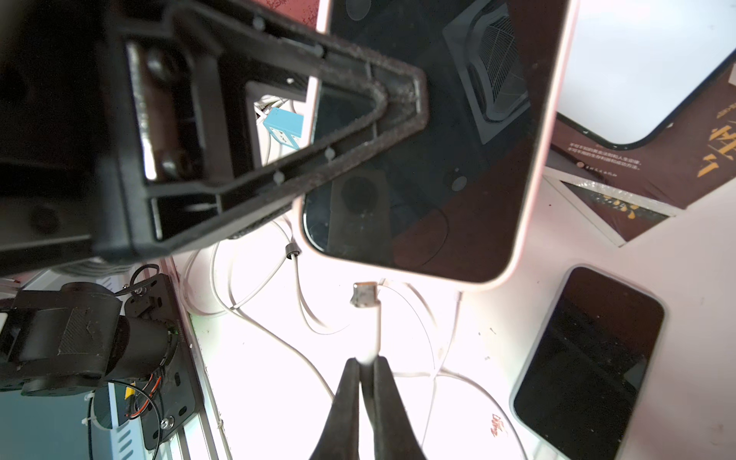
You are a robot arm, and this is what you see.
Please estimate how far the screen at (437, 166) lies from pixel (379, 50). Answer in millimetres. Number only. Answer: 37
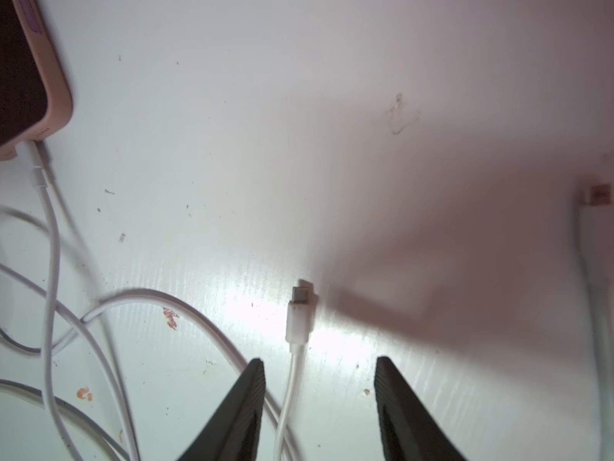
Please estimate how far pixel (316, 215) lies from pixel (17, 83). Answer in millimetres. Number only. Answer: 175
